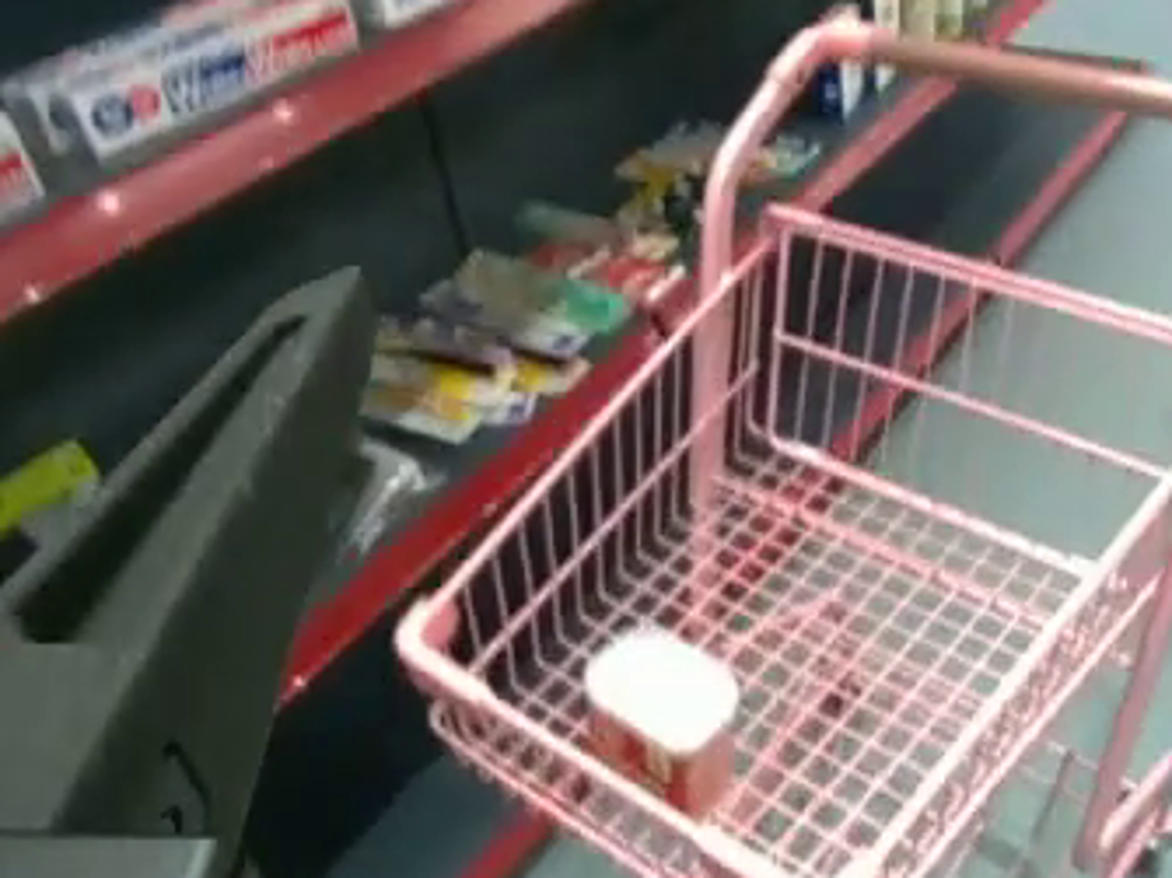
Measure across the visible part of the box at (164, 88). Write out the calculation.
Actual span ≈ 22.5 cm
Endpoints: (55, 135), (349, 11)
Apparent span = √((349 - 55)² + (135 - 11)²) = 319 px
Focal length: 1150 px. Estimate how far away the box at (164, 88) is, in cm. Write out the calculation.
Depth = focal length · actual span / apparent span = 1150 · 22.5 / 319 = 81.1 cm
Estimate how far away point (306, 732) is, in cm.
119.4
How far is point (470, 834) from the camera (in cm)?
120.5
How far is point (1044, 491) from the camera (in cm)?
169.1
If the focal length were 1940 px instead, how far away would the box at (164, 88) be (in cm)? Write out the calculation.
Depth = focal length · actual span / apparent span = 1940 · 22.5 / 319 = 136.8 cm
